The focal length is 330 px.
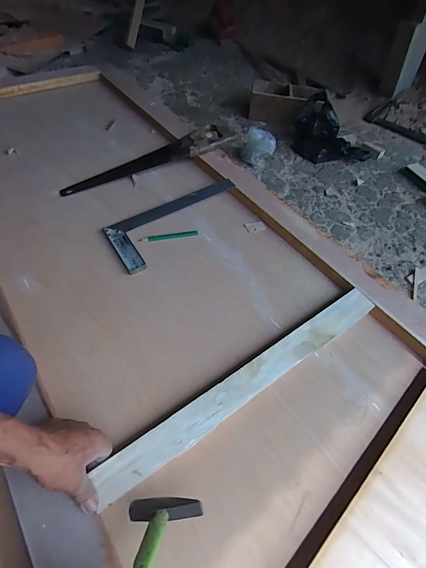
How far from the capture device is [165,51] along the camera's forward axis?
1.724 metres

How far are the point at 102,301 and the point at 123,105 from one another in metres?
0.827

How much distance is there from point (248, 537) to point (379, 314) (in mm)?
457

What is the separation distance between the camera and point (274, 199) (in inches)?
33.20

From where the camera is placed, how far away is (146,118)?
111.1cm

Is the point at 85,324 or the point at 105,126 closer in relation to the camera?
the point at 85,324

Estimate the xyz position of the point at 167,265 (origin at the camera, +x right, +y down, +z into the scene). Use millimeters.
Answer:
(-101, -41, 730)

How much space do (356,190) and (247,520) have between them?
3.234ft

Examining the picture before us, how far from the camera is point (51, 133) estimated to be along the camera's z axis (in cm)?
110.2

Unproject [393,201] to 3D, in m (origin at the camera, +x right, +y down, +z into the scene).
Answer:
(0.572, -0.263, 1.040)

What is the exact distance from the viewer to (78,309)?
658 mm

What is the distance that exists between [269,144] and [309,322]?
68.4 centimetres

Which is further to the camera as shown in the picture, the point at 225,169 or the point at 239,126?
the point at 239,126

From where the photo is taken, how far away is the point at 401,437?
495 millimetres

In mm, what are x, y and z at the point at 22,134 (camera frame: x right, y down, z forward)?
(-625, -493, 1077)

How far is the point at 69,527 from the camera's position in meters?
0.407

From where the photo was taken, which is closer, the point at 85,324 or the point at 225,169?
the point at 85,324

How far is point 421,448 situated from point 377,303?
0.882 ft

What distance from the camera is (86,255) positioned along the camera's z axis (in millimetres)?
739

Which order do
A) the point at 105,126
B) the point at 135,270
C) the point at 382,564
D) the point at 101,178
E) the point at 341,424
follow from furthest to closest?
the point at 105,126 → the point at 101,178 → the point at 135,270 → the point at 341,424 → the point at 382,564

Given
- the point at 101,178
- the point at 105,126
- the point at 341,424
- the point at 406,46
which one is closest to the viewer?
the point at 341,424

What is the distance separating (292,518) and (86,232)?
0.694 meters

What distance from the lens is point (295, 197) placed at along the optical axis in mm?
1031
